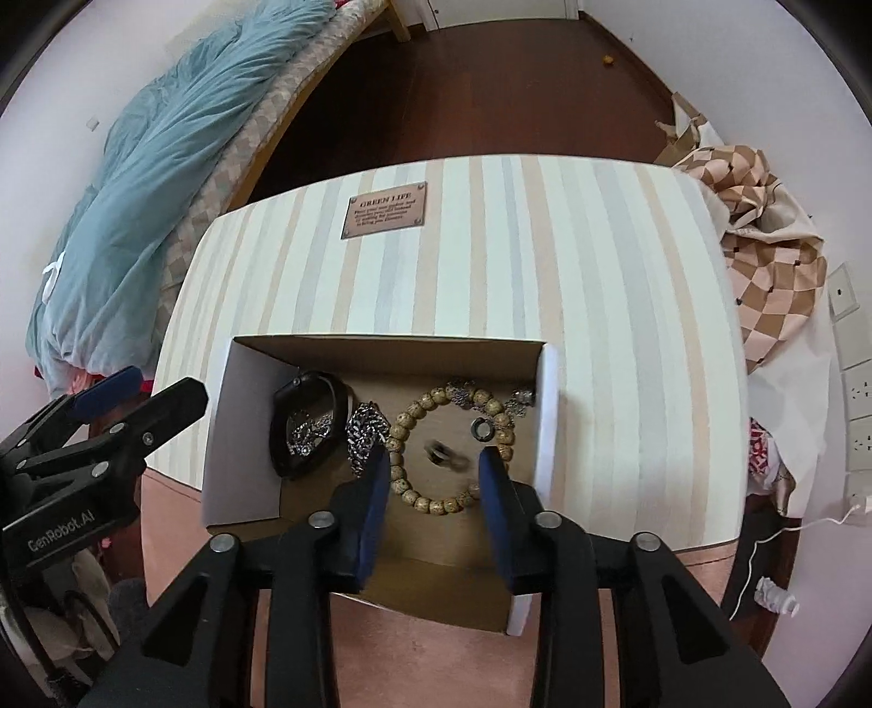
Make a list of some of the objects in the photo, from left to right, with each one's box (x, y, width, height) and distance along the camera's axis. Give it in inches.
open cardboard box: [202, 335, 357, 299]; 6.7 in
black wristband: [269, 371, 80, 108]; 7.9 in
silver metal chain: [286, 411, 47, 46]; 8.7 in
silver metal chain: [346, 401, 44, 77]; 8.1 in
beaded bracelet: [385, 384, 130, 131]; 7.8 in
dark ring: [425, 440, 28, 26]; 7.7 in

